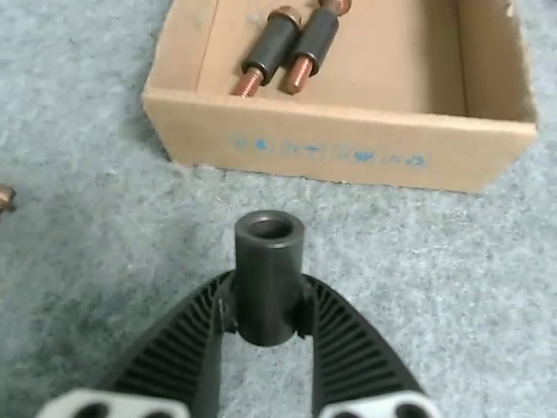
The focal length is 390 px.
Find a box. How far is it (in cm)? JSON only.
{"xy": [340, 144], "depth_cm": 16.3}
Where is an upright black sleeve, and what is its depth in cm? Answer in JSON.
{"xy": [267, 260], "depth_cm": 10.3}
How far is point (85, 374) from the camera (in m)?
0.157
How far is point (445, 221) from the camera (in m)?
0.183
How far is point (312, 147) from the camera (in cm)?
16.6
